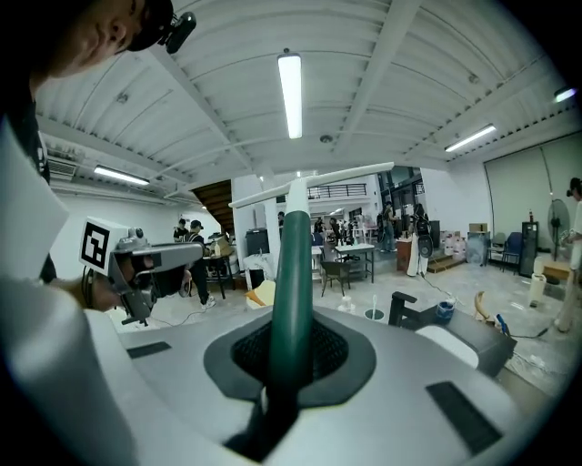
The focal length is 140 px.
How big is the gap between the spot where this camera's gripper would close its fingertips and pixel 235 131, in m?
2.586

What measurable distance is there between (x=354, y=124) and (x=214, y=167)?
2990 mm

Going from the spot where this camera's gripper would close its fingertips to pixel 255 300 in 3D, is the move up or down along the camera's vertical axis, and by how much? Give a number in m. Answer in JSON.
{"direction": "down", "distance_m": 0.882}

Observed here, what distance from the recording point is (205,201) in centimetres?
378.5

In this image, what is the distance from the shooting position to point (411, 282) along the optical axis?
2145 mm

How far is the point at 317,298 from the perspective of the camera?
91.18 inches

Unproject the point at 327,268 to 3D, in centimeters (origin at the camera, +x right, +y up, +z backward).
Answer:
(59.2, -57.7, -229.9)

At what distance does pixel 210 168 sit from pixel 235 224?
1474 mm

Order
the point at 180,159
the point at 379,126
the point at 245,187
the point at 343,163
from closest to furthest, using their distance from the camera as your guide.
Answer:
the point at 379,126 → the point at 180,159 → the point at 343,163 → the point at 245,187

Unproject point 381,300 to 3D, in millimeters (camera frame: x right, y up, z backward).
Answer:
(1413, -1049, -1868)

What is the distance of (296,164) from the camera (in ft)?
9.414

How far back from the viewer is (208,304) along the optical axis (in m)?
2.183

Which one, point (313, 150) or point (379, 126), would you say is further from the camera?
point (313, 150)

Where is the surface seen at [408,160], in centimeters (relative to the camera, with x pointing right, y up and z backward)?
(292.2, 190.3, -261.8)

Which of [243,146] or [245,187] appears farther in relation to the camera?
[245,187]

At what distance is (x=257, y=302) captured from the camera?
180.0cm

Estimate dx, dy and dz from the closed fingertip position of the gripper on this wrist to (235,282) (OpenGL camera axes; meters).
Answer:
(-1.332, -1.041, -2.862)

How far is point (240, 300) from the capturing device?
2.412 m

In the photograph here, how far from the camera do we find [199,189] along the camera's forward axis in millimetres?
3418

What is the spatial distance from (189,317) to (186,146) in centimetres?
296.6

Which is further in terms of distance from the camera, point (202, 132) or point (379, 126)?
point (379, 126)

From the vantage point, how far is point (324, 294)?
7.919 ft

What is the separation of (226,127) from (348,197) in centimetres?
425.0

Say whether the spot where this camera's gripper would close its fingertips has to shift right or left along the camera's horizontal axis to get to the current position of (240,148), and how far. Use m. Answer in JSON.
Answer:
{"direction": "left", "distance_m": 0.969}

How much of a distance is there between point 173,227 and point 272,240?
3.767 m

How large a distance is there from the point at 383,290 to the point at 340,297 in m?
0.811

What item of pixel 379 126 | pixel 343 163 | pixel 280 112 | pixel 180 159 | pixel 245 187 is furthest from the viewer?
pixel 245 187
